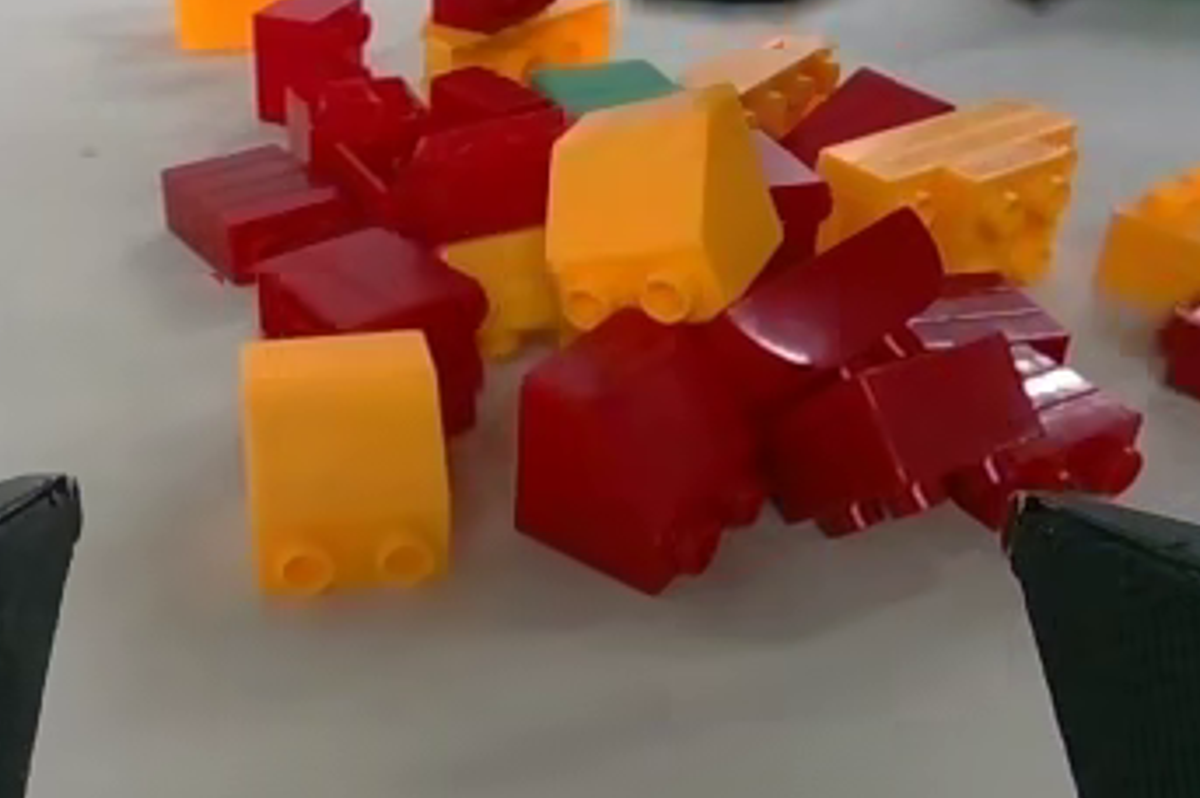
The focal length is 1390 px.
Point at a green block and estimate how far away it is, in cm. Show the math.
Location: (593, 82)
Edge pixels: (544, 93), (673, 80)
Apparent size = √((673 - 544)² + (93 - 80)²) = 130 px
Real size ≈ 3.3 cm
Depth = focal length × real size / apparent size = 1390 × 3.3 / 130 = 35.3 cm
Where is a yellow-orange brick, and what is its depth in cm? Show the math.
Location: (344, 407)
Edge pixels: (336, 338), (355, 586)
Apparent size = √((355 - 336)² + (586 - 338)²) = 249 px
Real size ≈ 4.2 cm
Depth = focal length × real size / apparent size = 1390 × 4.2 / 249 = 23.4 cm
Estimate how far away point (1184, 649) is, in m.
0.08
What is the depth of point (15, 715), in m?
0.09
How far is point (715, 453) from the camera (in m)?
0.23
